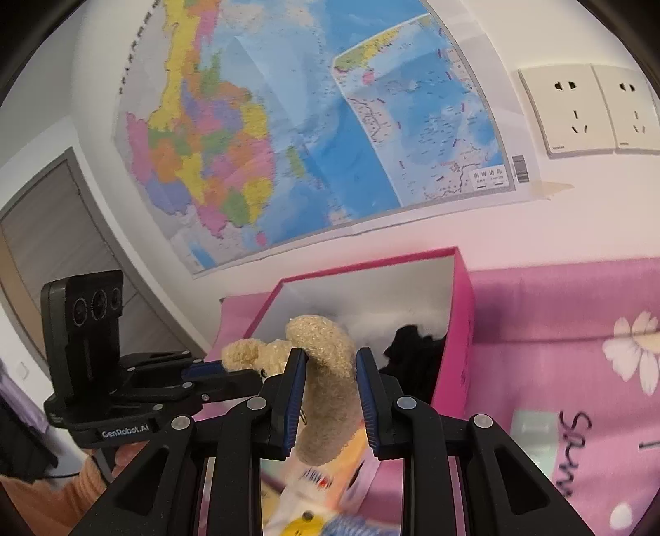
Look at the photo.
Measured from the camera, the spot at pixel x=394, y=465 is 19.9 cm away.
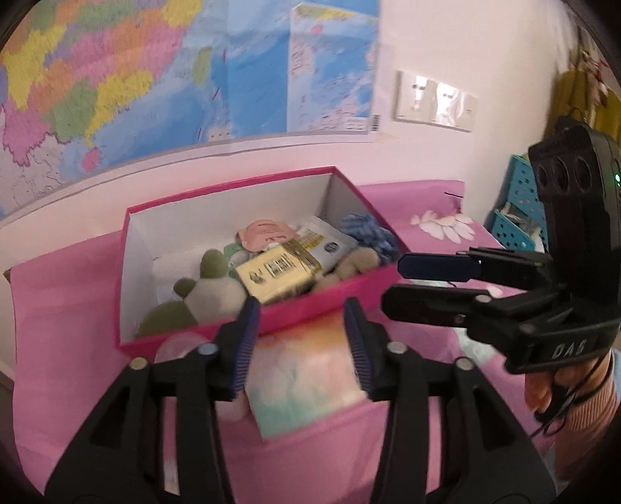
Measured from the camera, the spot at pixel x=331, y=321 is 20.9 cm away.
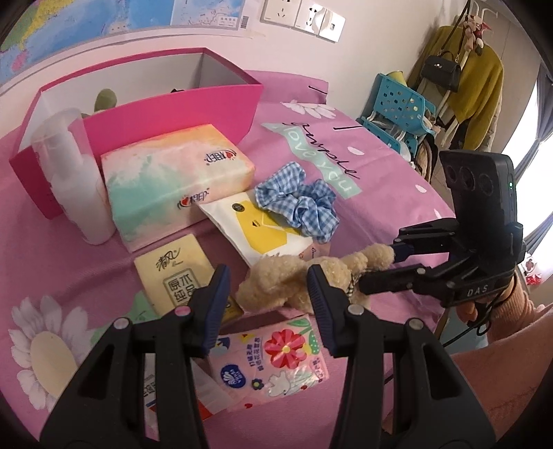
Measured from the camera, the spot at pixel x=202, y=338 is 6.6 cm away.
